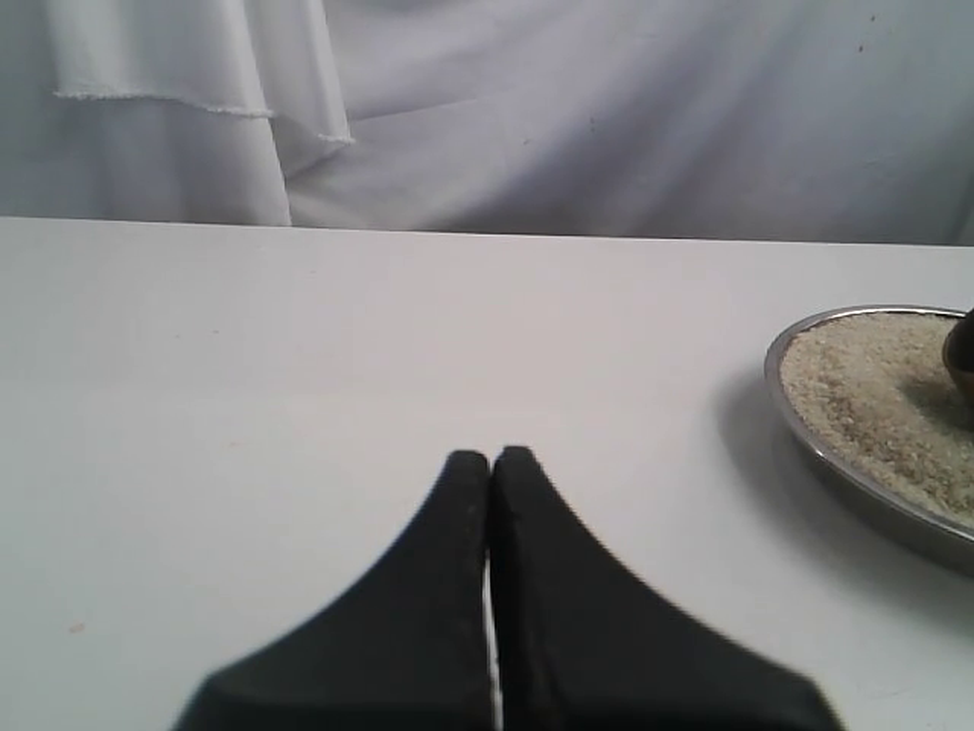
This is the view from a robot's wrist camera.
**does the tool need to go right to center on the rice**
Yep

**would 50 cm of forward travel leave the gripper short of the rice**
Nope

